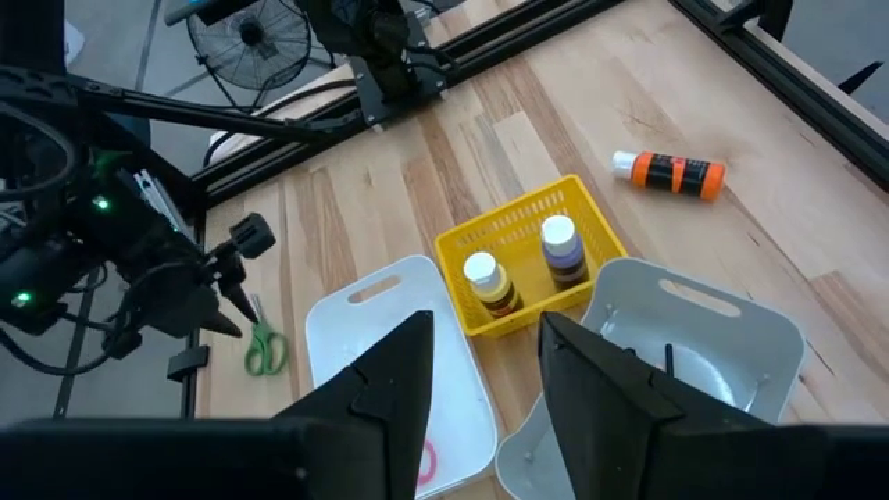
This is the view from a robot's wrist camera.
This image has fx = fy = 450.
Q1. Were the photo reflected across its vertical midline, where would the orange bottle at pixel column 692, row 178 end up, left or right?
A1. left

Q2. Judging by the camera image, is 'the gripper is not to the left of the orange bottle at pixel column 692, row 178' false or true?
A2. false

